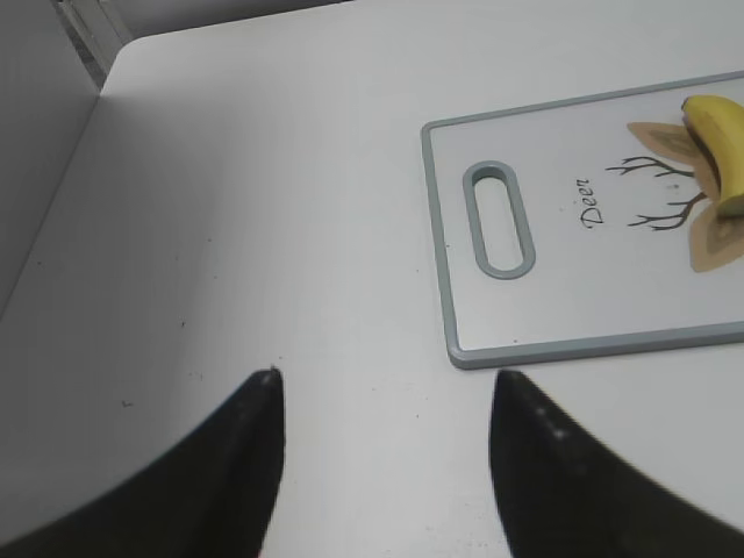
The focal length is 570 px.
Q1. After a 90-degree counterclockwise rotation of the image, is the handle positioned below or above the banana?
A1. below

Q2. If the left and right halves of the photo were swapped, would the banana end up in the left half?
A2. yes

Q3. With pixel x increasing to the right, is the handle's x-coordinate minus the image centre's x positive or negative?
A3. positive

